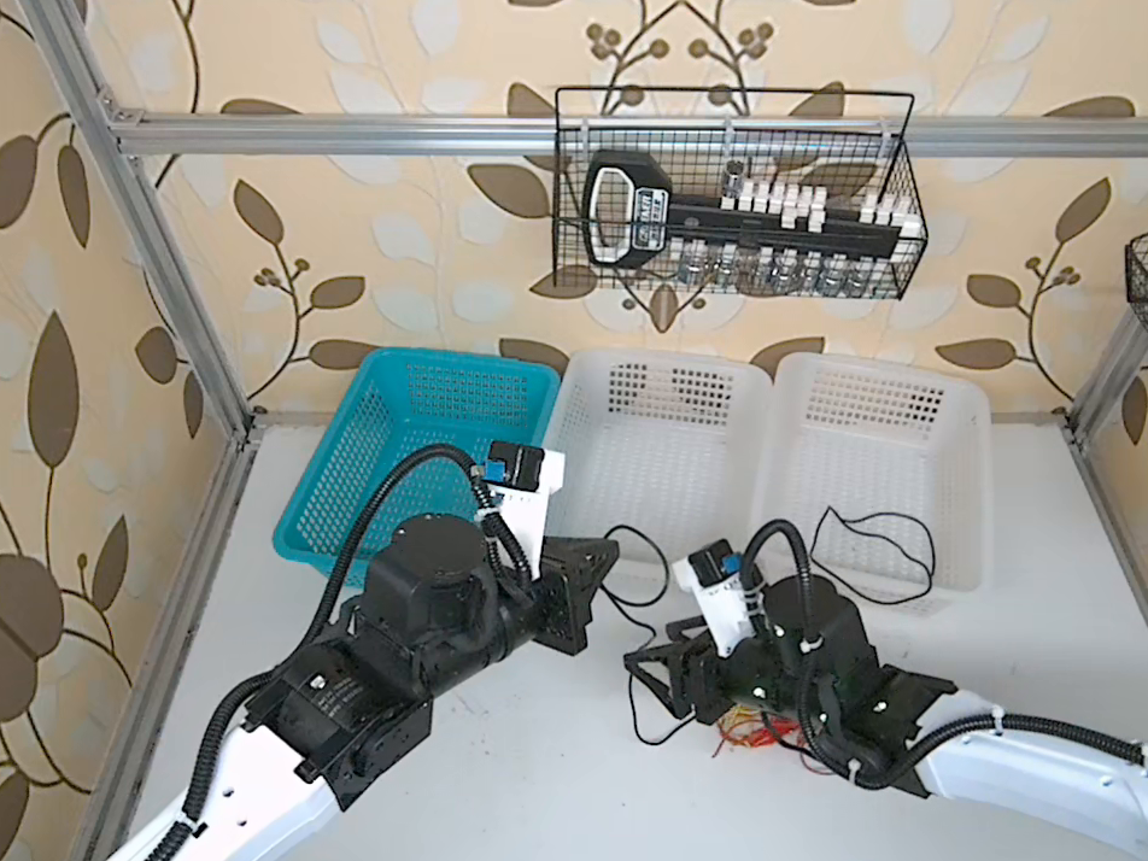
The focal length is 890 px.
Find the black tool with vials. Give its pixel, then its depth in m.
(769, 233), 0.838 m
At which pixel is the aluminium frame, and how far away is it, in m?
(163, 235), 1.028 m
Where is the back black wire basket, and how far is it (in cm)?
(659, 189), 83.4 cm
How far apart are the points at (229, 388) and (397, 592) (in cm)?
84.4
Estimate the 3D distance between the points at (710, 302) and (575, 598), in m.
0.633
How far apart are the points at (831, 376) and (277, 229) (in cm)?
70.2
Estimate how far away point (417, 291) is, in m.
1.102
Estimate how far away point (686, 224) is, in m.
0.861
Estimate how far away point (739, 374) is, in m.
1.149
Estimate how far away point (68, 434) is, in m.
0.909
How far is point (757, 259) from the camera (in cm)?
88.2
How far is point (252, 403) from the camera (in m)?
1.251
